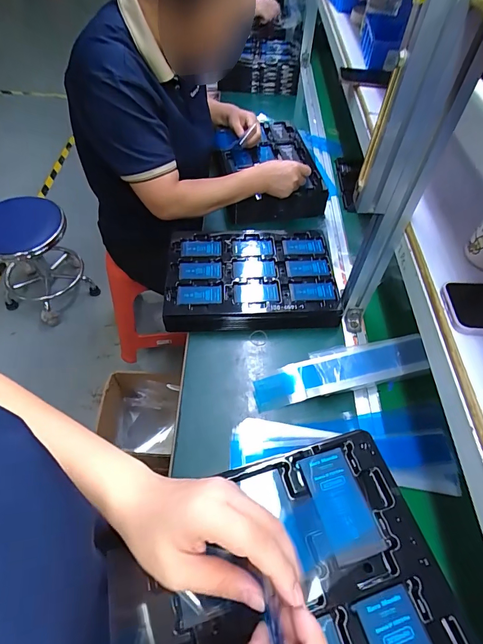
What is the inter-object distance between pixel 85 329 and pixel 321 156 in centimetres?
110.2

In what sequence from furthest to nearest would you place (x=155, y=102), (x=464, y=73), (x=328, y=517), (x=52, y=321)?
(x=52, y=321) > (x=155, y=102) > (x=464, y=73) > (x=328, y=517)

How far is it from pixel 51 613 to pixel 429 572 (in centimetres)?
26.6

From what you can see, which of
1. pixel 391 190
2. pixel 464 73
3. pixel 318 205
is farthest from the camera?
pixel 318 205

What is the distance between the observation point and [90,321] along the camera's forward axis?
1.516m

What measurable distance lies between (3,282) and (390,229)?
153.0 cm

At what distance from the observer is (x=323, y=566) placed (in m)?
0.287

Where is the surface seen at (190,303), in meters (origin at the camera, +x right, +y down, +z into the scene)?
(-0.097, -0.035, 0.695)

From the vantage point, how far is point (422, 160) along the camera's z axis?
0.459m

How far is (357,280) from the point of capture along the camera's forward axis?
64.4cm

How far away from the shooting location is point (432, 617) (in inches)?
10.60

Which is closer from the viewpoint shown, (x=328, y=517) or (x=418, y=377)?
(x=328, y=517)

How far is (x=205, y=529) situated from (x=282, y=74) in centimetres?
132.4

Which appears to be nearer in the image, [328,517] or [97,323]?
[328,517]

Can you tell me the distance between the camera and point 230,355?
26.46 inches

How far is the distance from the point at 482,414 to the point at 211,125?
3.155ft

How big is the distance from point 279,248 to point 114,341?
0.959m

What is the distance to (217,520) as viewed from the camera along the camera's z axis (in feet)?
0.756

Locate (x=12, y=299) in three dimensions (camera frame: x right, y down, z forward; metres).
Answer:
(-0.944, -0.093, 1.519)

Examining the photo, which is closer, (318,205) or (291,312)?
(291,312)

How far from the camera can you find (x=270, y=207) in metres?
0.853

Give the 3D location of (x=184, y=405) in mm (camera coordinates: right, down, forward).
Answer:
(-93, 137, 599)

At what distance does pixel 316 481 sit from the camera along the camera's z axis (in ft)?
1.072
